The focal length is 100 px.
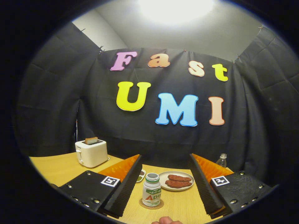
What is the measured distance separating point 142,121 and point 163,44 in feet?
4.207

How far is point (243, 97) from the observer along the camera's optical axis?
0.629 meters

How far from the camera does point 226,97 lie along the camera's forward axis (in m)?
0.703

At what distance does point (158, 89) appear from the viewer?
2.681 feet

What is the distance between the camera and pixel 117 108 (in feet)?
2.792

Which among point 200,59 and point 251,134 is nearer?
point 251,134

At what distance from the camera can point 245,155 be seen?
511 millimetres

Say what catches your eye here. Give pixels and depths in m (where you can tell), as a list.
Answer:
- small dish [141,176]
- pale plate [175,180]: 0.390 m
- clear plastic bottle [221,160]
- white toaster [91,152]: 0.465 m
- wooden table [58,169]
- coaster [158,206]

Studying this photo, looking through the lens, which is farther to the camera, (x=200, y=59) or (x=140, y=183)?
(x=200, y=59)

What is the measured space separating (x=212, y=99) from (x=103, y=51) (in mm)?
1483

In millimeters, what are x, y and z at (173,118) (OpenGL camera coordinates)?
(181, -60, -753)

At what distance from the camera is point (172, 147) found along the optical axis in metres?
0.718

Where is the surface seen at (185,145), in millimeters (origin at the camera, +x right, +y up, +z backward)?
(265, -299, -703)

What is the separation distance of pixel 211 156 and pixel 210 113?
0.421 metres

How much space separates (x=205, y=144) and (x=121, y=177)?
0.786 meters

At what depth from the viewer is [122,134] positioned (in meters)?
0.805

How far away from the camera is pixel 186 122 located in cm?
73.0
